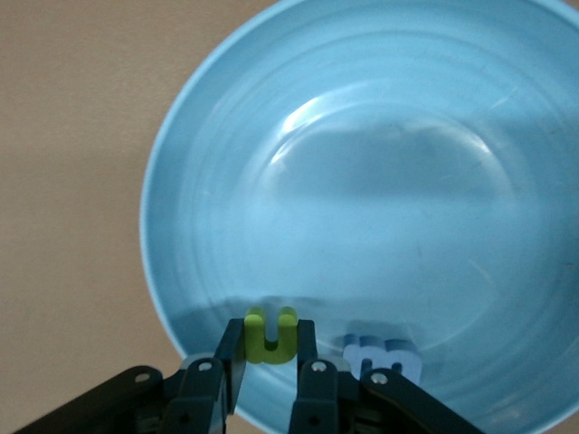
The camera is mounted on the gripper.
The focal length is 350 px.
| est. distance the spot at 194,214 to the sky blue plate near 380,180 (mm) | 83 |
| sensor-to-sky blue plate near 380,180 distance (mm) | 150 |
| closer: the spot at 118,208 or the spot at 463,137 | spot at 463,137 |
